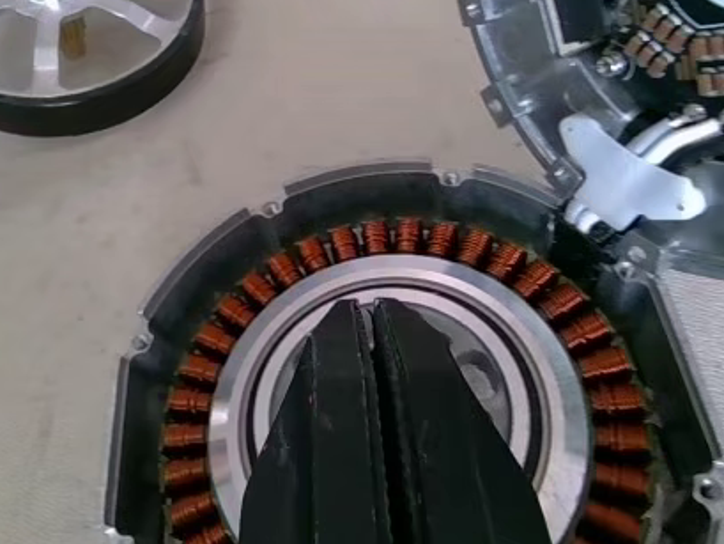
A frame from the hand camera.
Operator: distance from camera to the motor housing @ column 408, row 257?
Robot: Around 12.6 cm.
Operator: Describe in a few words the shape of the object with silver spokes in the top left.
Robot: Round, like a wheel
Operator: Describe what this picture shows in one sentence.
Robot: A black two-fingered gripper is positioned over an opened motor with a ring of copper coils, with a spoked wheel-like part and another opened housing nearby on a beige surface.
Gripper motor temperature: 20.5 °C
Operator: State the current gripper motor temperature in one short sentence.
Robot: The gripper motor temperature is 20.5 °C.
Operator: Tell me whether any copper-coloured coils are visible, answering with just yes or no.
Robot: Yes
